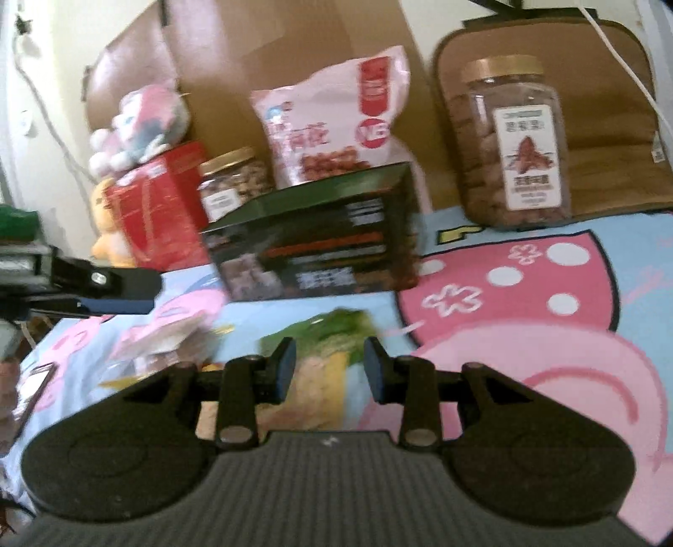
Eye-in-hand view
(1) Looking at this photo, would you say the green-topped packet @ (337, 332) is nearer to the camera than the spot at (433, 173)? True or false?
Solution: true
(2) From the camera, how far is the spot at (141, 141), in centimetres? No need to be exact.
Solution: 41 cm, roughly.
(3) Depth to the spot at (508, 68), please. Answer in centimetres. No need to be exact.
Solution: That's 20 cm.
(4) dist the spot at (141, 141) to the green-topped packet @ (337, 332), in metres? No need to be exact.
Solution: 0.44 m
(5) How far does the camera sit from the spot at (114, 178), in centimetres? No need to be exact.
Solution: Estimated at 46 cm.
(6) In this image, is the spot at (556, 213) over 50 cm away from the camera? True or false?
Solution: false
